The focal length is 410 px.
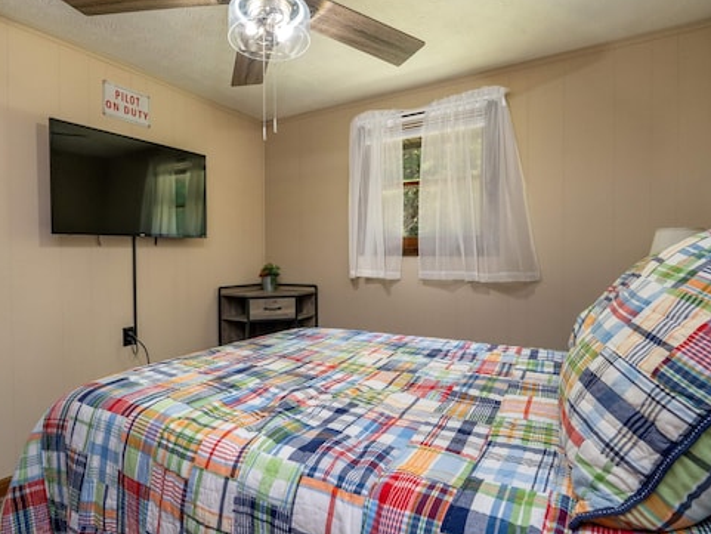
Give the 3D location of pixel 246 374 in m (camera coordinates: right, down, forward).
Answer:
(-0.39, 0.38, 1.43)

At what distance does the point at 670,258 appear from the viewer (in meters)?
1.11

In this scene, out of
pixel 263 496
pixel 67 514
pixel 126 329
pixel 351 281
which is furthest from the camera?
pixel 351 281

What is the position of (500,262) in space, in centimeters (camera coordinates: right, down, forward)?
(94, -3, 286)

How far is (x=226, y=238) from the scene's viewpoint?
3418 mm

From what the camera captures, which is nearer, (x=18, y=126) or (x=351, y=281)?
(x=18, y=126)

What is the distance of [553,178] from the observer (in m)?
2.79

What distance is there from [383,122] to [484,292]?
147cm

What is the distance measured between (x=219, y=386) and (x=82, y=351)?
5.32ft

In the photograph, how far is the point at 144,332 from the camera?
272cm

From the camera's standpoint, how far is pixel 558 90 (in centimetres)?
275

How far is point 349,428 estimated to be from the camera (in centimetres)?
104

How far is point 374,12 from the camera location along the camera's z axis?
2.14 m

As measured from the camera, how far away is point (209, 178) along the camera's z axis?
322cm

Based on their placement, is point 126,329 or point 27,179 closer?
point 27,179

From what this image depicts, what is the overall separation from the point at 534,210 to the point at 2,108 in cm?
315

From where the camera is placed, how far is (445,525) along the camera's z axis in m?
0.73

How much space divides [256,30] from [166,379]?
1303 mm

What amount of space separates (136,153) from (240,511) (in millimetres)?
2367

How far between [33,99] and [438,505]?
270 cm

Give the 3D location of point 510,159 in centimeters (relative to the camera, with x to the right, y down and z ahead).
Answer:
(99, -70, 282)

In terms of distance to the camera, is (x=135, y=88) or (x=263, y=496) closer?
(x=263, y=496)

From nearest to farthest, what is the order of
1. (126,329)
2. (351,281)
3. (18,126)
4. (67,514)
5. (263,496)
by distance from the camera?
(263,496), (67,514), (18,126), (126,329), (351,281)
